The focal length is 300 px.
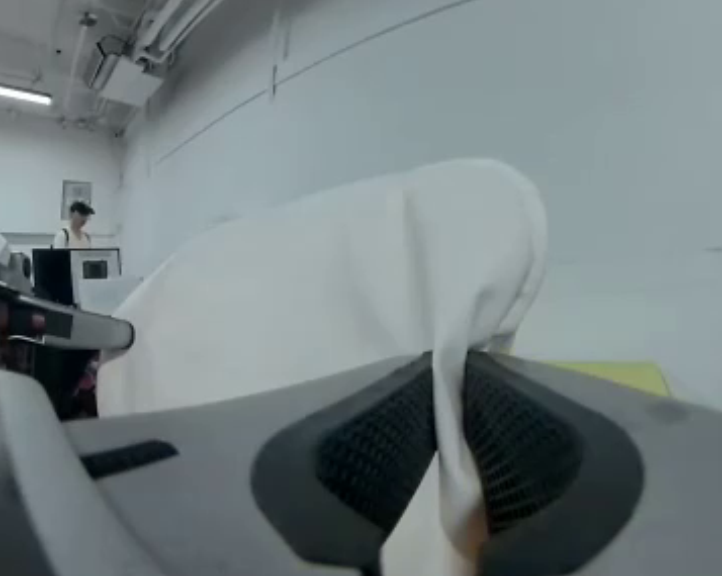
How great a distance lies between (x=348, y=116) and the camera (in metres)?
1.42

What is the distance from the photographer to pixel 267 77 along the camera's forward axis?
1864 mm

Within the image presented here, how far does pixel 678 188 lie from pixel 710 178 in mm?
122

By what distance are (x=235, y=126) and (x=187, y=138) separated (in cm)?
107.5

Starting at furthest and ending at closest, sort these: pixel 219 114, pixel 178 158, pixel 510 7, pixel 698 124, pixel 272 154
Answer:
pixel 178 158 > pixel 219 114 > pixel 272 154 > pixel 510 7 > pixel 698 124

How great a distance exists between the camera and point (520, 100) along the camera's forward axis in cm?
87.1

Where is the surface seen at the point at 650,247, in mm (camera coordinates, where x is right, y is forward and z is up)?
(902, 691, 80)

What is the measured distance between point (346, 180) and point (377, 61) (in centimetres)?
62.7

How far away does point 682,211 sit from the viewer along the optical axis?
1.960 ft

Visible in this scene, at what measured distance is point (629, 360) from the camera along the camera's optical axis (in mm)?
783

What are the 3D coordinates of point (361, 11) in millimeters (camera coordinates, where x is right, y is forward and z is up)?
(-101, 1292, 1501)

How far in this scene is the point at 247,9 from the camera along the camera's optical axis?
2.09 metres

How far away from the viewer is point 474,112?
999 millimetres

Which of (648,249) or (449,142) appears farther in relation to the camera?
(449,142)

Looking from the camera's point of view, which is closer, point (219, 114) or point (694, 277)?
point (694, 277)

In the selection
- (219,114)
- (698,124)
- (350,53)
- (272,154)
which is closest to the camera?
(698,124)

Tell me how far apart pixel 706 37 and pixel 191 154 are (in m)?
3.71

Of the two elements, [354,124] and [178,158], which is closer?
[354,124]

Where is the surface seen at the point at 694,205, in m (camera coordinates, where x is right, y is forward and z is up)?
(1.020, 0.566, 0.200)

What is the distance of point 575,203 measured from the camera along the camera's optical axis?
0.83 meters

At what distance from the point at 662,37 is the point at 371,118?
1297 mm

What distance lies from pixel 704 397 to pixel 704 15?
140.0cm

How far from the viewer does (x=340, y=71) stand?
1423mm
